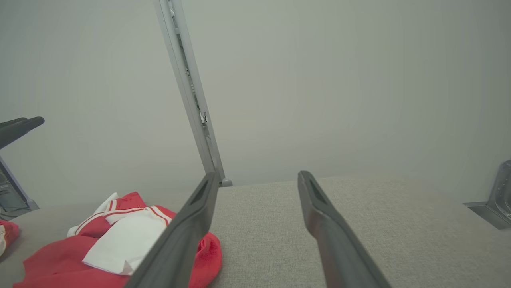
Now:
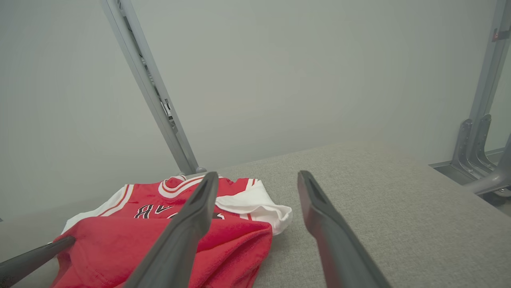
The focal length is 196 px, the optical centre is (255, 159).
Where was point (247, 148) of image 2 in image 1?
[274, 165]
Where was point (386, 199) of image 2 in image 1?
[428, 240]
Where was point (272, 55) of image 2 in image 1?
[310, 79]
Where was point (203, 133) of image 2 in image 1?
[234, 146]
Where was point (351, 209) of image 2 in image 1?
[390, 247]
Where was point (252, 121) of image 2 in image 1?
[282, 140]
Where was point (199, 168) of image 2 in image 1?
[225, 179]
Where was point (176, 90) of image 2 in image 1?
[215, 104]
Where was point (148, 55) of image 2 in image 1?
[194, 70]
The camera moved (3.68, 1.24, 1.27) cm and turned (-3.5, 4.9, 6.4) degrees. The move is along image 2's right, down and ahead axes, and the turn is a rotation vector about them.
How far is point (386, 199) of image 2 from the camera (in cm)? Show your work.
Match in image 1: (428, 240)
Lens distortion: too large to triangulate
Depth ≈ 24.7 cm
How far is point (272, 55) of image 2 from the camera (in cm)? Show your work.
Match in image 1: (310, 79)
Lens distortion: small
Without the rotation = (310, 79) rotated by (3.5, -4.9, -6.4) degrees = (284, 61)
Disparity in x = 284 − 272 = 12 px
Pixels from centre = 284 − 255 = 29 px
Depth = (focal length × move right − pixels from centre × move ahead) / disparity = (196 × 3.68 − 29 × 1.27) / 12 = (721.28 − 36.83) / 12 = 684.45 / 12 = 57.0 cm
